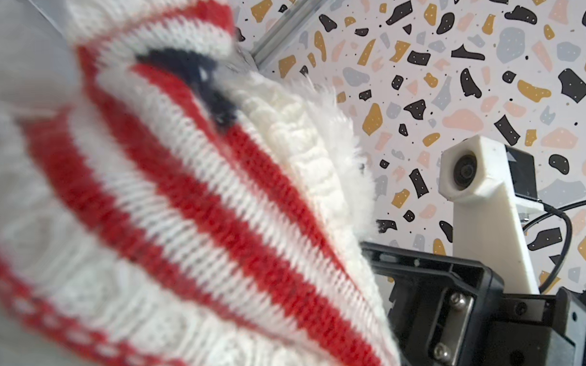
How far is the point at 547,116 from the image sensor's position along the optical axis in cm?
51.6

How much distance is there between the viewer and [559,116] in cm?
50.7

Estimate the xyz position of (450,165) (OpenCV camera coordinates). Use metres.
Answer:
(0.094, -0.009, 0.179)

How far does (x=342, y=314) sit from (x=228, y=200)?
3.6 centimetres

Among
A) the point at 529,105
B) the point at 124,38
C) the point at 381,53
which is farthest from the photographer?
the point at 381,53

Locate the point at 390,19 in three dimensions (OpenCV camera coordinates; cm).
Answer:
(20.7, -31.5, 66.7)

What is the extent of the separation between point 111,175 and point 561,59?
0.707 m

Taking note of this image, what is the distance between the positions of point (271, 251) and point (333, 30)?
0.740m

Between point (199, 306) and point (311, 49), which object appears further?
point (311, 49)

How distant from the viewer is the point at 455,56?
60.0 centimetres

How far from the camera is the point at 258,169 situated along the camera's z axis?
0.263 feet

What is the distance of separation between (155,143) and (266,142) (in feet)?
0.083

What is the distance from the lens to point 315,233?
0.268 feet

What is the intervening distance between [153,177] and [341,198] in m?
0.049

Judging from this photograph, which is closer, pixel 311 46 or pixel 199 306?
pixel 199 306

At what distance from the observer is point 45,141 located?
69 mm

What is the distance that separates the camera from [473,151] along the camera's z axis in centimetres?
16.4

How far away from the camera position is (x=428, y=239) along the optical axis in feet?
1.970

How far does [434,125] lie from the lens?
61.2cm

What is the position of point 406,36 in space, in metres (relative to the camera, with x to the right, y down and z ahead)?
(0.236, -0.278, 0.649)

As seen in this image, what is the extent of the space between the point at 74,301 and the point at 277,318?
3.5 centimetres

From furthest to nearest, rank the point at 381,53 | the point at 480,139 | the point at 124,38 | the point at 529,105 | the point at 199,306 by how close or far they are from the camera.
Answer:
the point at 381,53 → the point at 529,105 → the point at 480,139 → the point at 124,38 → the point at 199,306

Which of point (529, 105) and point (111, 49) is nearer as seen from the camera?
point (111, 49)
